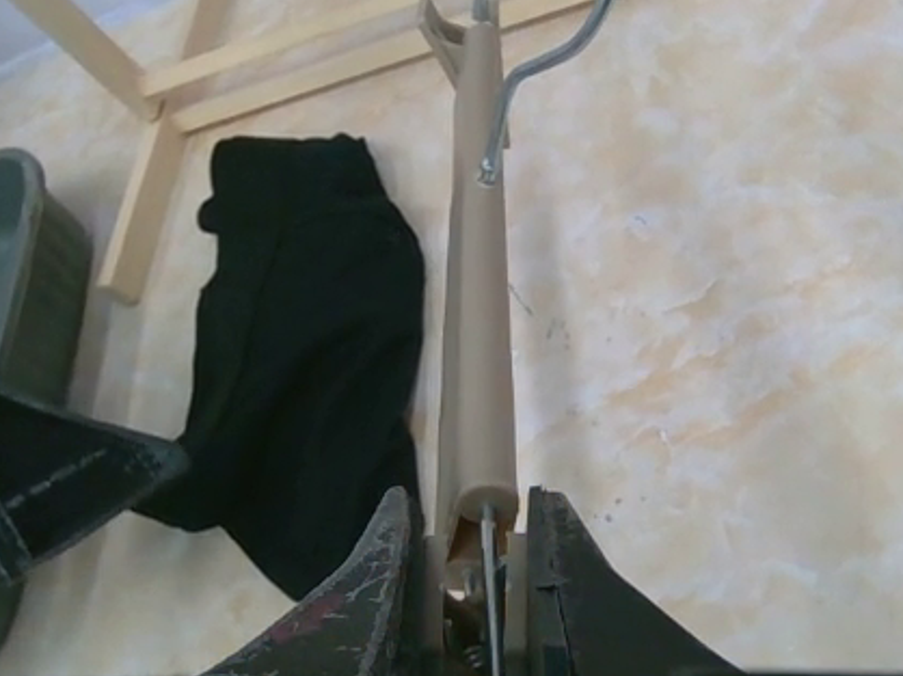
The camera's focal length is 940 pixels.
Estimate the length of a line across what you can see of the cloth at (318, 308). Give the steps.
Physical span: about 23.0 cm
Edges: (263, 572), (354, 139)
Span in pixels = sqrt((354 - 263)^2 + (572 - 139)^2) = 442 px
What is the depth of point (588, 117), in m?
0.470
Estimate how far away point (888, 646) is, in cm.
30.6
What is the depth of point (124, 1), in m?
0.724
